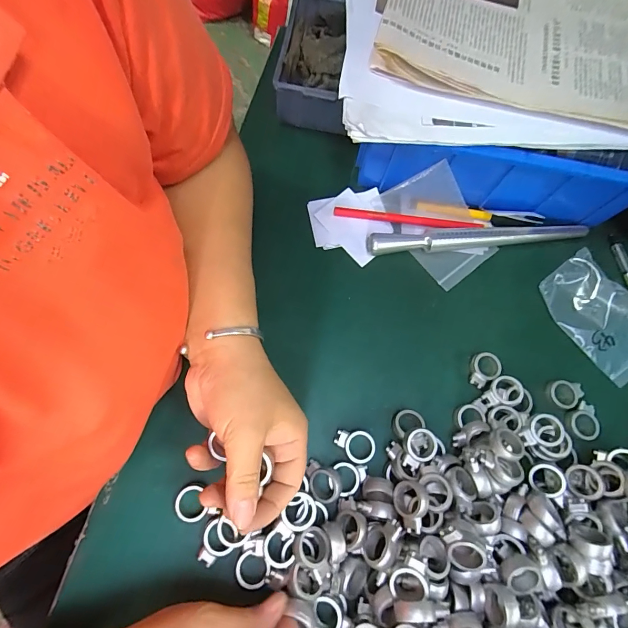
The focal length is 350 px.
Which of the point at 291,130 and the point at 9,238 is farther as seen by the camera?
the point at 291,130

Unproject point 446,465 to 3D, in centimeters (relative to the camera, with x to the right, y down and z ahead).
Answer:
(10.8, 12.3, 28.9)

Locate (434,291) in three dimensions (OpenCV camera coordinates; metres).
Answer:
(0.121, -0.023, 0.357)

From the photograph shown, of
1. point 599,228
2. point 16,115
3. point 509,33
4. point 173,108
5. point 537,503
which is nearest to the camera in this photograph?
point 16,115

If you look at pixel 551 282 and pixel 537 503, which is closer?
pixel 537 503

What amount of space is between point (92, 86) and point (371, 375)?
27.8cm

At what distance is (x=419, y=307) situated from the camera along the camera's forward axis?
1.159 feet

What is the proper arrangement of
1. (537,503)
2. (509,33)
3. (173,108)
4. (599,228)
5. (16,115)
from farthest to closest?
(599,228), (509,33), (537,503), (173,108), (16,115)

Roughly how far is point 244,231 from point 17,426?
0.18 meters

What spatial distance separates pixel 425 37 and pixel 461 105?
0.07 meters

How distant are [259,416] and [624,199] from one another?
0.39m

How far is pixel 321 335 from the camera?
33.7cm

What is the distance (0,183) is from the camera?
0.12m

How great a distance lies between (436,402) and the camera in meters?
0.32

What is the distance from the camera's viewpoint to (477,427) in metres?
0.30

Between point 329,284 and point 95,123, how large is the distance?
0.793 ft

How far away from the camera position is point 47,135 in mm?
122

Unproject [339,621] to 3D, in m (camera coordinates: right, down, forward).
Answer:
(0.018, 0.215, 0.247)

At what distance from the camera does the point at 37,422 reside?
17.7cm

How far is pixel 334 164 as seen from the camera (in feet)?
1.33

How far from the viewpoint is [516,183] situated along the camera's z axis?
0.34 m

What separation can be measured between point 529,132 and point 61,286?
358 mm

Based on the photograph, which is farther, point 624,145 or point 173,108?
point 624,145
